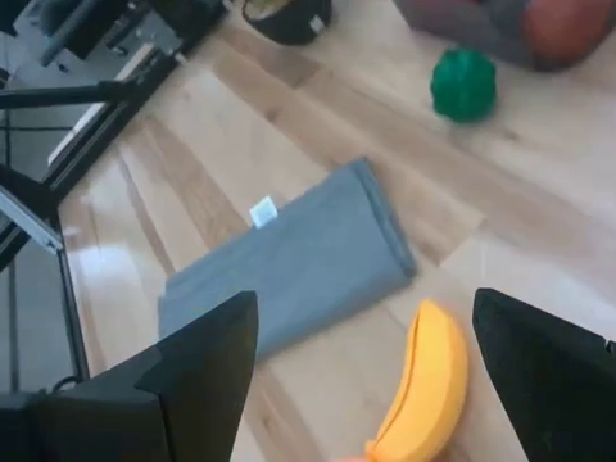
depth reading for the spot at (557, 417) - 7.1 cm
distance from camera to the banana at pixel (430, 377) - 21.7 cm
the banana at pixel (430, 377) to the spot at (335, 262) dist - 11.4 cm
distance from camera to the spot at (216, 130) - 50.5 cm
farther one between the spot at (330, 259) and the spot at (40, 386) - The spot at (40, 386)
